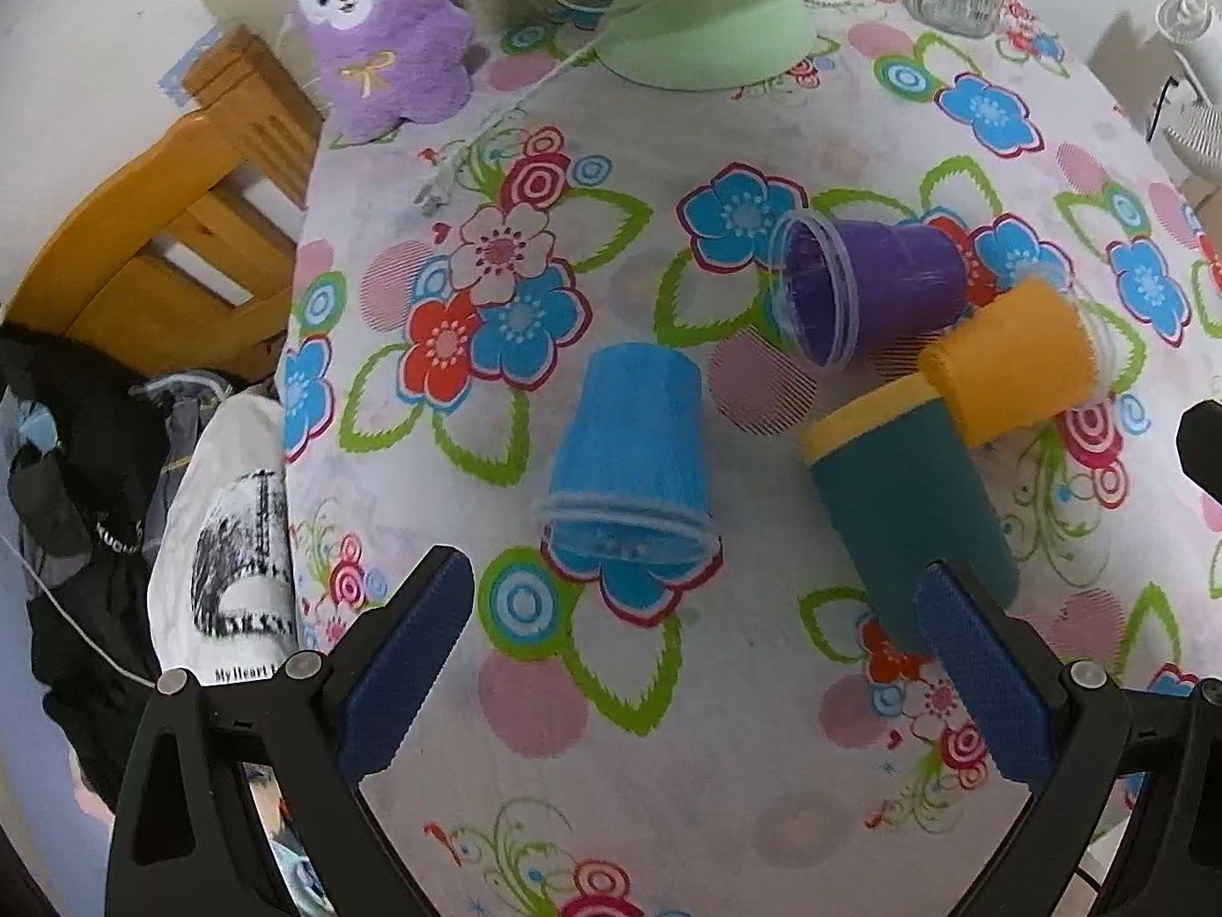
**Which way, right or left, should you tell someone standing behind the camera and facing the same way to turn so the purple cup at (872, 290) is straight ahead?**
right

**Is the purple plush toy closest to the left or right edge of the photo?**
left

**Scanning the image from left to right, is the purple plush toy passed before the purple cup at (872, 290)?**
yes

